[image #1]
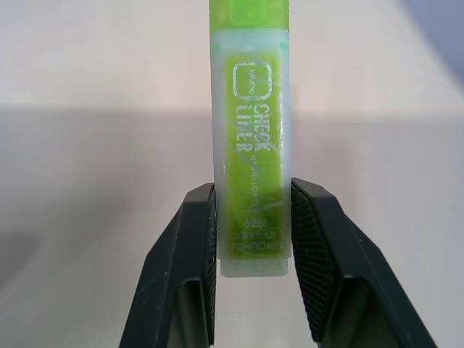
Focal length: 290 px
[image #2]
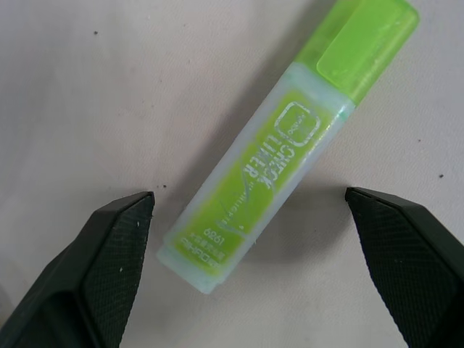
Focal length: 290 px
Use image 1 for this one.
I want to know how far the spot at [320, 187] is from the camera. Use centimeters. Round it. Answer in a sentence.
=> Looking through the camera, the spot at [320, 187] is about 8 cm away.
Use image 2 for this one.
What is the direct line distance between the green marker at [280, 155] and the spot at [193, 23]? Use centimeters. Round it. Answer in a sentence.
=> The Euclidean distance from the green marker at [280, 155] to the spot at [193, 23] measures 6 cm.
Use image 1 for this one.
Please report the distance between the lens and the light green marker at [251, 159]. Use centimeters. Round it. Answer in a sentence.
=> The z-distance from the camera to the light green marker at [251, 159] is 8 cm.
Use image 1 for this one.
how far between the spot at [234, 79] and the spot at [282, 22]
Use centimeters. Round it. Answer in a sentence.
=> The vector from the spot at [234, 79] to the spot at [282, 22] has a length of 2 cm.
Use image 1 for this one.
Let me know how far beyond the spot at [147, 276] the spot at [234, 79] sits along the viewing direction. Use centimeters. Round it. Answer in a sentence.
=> Compared with the spot at [147, 276], the spot at [234, 79] is farther from the lens by 2 cm.
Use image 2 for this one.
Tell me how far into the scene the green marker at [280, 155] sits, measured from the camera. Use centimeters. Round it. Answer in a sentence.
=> The camera depth at the green marker at [280, 155] is 8 cm.
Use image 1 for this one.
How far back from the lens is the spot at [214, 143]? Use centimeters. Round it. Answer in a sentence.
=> The range from the camera to the spot at [214, 143] is 9 cm.
